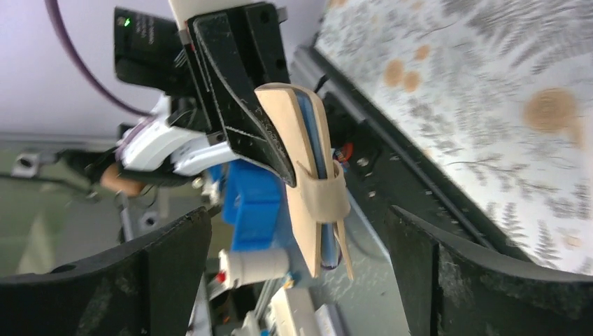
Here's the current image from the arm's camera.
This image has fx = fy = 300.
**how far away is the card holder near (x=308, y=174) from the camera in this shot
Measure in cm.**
14.4 centimetres.

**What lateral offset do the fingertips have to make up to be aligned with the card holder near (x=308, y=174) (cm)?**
0.5 centimetres right.

